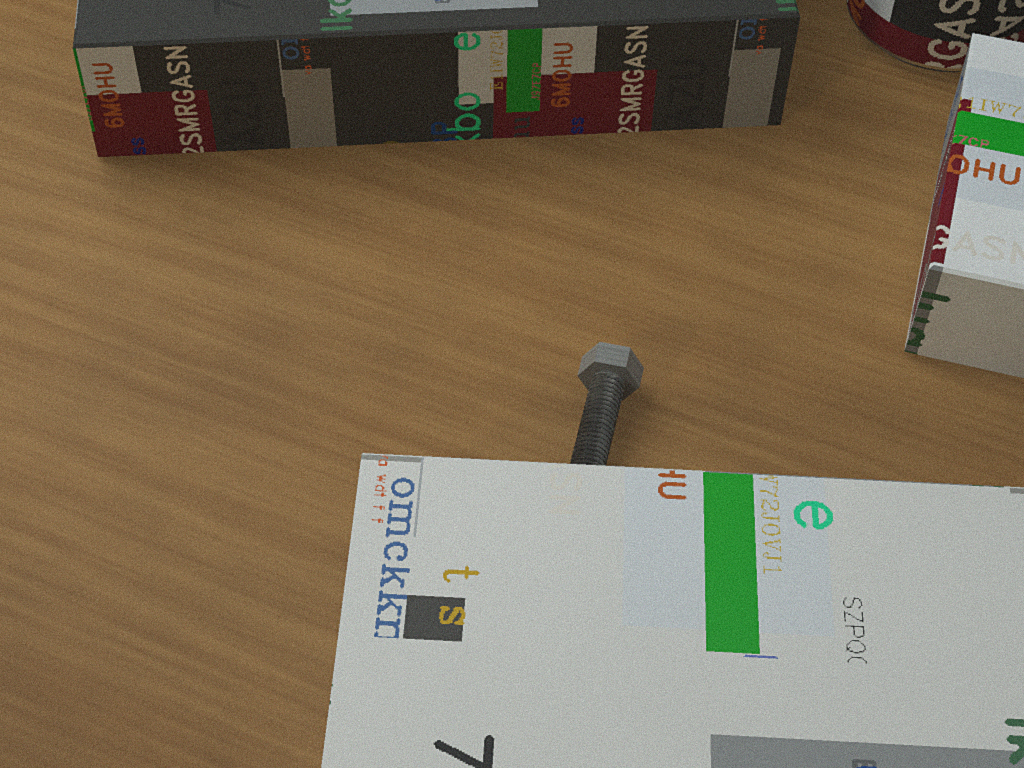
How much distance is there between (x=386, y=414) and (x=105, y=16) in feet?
0.399

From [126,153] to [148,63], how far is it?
0.103ft

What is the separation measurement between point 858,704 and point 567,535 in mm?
65

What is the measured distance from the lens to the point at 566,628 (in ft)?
1.108

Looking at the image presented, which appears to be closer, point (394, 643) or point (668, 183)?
point (394, 643)

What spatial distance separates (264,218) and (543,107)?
0.076 meters

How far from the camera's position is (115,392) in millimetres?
407

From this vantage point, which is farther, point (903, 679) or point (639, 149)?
point (639, 149)

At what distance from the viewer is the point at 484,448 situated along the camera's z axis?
39.9 centimetres

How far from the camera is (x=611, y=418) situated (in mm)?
394

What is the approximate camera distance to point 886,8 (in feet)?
1.535

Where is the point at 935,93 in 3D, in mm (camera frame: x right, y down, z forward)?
(113, -77, 474)

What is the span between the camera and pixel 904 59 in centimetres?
47.5

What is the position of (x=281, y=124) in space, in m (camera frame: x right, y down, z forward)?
(-0.058, -0.066, 0.449)

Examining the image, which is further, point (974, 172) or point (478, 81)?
point (478, 81)

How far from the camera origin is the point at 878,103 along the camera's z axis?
18.53 inches

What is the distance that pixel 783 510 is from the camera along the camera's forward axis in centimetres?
35.5

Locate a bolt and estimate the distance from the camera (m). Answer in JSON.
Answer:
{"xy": [604, 398], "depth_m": 0.396}
